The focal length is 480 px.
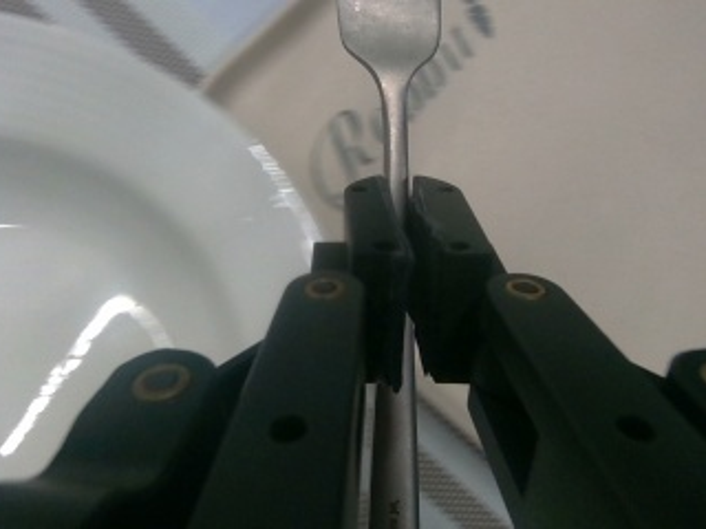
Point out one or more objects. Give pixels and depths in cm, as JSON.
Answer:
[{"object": "metal fork", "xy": [398, 131], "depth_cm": 12.3}, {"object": "plate", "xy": [43, 243], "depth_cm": 14.7}, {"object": "beige tray", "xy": [649, 166], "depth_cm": 18.8}]

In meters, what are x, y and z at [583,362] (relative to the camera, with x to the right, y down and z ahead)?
(0.031, 0.013, 0.063)

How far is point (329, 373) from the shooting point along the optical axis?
0.063 meters

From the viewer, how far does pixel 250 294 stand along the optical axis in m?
0.135

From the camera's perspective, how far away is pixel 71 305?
14.8 cm

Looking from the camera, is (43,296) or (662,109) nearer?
(43,296)

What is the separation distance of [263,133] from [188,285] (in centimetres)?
5.9

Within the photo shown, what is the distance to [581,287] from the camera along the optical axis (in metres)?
0.179

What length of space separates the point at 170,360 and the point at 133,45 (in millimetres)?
142

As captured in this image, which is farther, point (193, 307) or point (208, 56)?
point (208, 56)

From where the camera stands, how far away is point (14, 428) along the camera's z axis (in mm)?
142

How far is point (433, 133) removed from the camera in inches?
6.94

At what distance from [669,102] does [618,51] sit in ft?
0.098

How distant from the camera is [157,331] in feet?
0.490

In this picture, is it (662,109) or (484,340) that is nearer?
(484,340)

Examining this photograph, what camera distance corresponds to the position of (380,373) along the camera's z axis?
0.090 meters

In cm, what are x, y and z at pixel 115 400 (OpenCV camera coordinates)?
(-3.0, 1.7, 6.1)

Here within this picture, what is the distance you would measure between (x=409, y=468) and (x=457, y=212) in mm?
52
